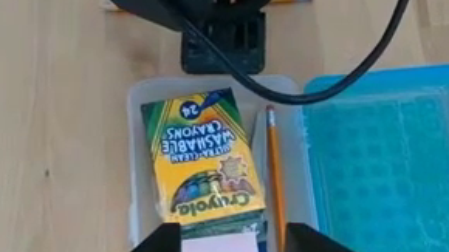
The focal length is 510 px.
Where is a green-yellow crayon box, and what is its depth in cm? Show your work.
Pixel: (208, 160)
Endpoints: (192, 94), (215, 222)
Span in the image = sqrt((215 - 192)^2 + (222 - 94)^2) = 130 px
Real span: about 9.7 cm
Distance = focal length * real span / span in the image = 510 * 9.7 / 130 = 38.1 cm
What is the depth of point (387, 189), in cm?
39.6
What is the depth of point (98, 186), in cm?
38.8
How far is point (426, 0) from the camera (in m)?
0.462
